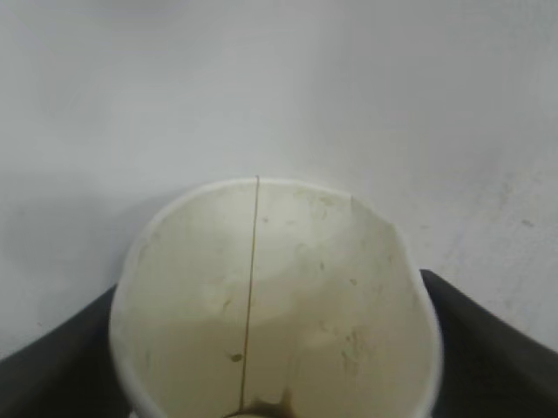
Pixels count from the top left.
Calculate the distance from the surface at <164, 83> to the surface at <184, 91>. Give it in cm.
about 0.6 cm
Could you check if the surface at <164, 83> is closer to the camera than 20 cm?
yes
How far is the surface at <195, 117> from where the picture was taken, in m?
about 0.139 m
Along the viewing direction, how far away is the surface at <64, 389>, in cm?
about 7.3 cm
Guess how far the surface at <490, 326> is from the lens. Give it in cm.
about 9.0 cm
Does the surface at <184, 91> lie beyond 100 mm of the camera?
yes
